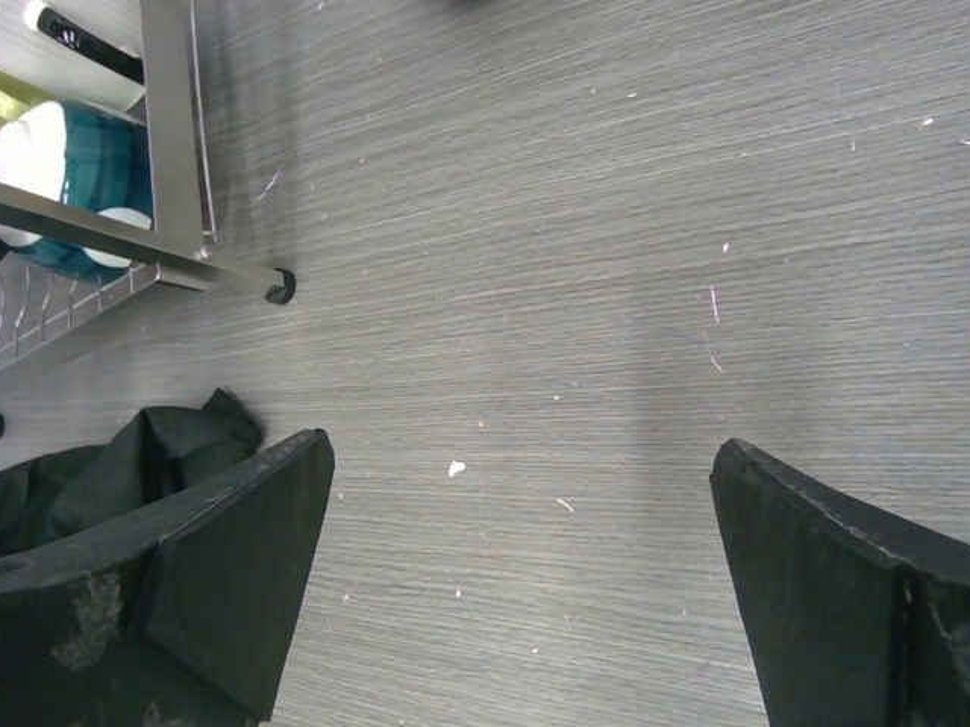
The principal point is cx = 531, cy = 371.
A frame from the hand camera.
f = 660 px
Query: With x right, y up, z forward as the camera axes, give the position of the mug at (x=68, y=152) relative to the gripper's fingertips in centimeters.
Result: (-25.3, 14.0, 20.9)
